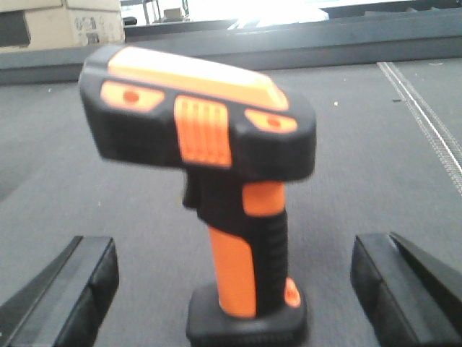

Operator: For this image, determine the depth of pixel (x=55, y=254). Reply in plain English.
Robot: Roughly 0.330 m.
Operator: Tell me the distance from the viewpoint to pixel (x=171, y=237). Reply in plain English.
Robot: 0.325 m.
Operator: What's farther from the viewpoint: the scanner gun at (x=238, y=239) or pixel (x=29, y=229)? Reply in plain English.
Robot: Pixel (x=29, y=229) sits farther back.
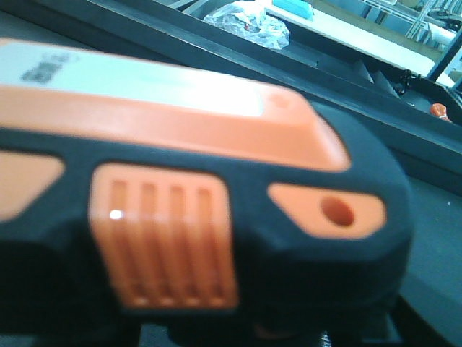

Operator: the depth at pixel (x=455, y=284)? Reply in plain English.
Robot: It's 0.484 m away.
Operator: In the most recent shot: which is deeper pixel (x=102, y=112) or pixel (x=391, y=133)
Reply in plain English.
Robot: I'd go with pixel (x=391, y=133).
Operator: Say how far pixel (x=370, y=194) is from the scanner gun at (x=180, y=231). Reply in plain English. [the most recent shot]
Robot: Somewhere around 0.033 m.
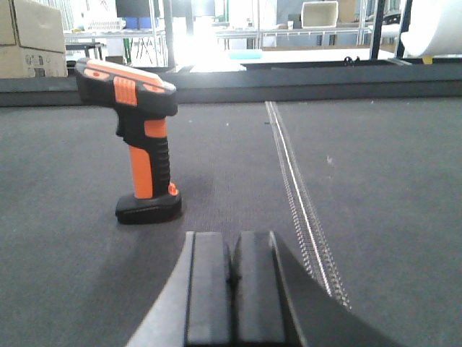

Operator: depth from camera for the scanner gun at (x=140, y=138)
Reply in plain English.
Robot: 0.397 m from the camera.
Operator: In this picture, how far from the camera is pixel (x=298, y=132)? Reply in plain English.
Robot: About 0.732 m from the camera.
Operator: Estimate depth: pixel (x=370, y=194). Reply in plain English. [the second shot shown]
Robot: 0.062 m or so.
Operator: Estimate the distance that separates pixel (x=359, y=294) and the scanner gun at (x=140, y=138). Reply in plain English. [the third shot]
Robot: I'd say 0.266 m.
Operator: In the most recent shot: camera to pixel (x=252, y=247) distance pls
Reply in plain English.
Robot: Its depth is about 0.109 m.
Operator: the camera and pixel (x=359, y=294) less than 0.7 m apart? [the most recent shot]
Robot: Yes
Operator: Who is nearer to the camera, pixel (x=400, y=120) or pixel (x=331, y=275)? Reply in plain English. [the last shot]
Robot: The closer one is pixel (x=331, y=275).
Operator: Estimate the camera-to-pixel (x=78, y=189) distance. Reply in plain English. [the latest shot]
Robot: 0.521 m, roughly.
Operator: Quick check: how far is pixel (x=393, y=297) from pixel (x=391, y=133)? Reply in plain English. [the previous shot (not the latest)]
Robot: 0.661 m or so.
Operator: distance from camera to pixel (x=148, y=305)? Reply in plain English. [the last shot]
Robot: Its depth is about 0.307 m.
